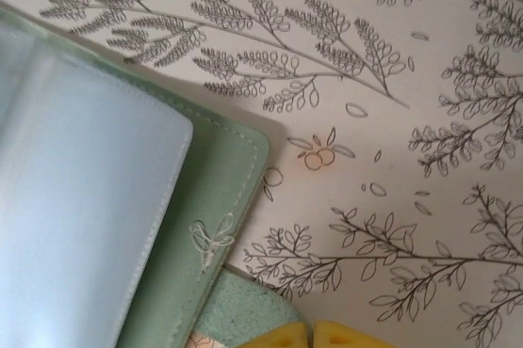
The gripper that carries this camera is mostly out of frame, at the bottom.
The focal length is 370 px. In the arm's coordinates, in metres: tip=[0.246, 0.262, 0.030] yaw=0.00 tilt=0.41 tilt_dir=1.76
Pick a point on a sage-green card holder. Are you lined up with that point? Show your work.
Sage-green card holder: pixel (220, 172)
Going straight down, the gripper lands at: (312, 316)
Offset right in the picture ≈ -0.027 m
Offset up in the picture ≈ 0.043 m
Picture right, in the arm's axes = (cos(yaw), sin(yaw)) = (cos(0.00), sin(0.00)) = (1.000, 0.000)
Picture up, in the arm's axes = (-sin(yaw), cos(yaw)) = (0.000, 1.000)
Move = offset right × picture right + offset up × picture up = -0.027 × (1.000, 0.000) + 0.043 × (0.000, 1.000) = (-0.027, 0.043) m
Goal = tip + move = (0.246, 0.262) + (-0.027, 0.043) = (0.219, 0.305) m
Length of the move = √((-0.027)² + 0.043²) = 0.051 m
Lined up (within 0.02 m)? 0.051 ≥ 0.02, so no
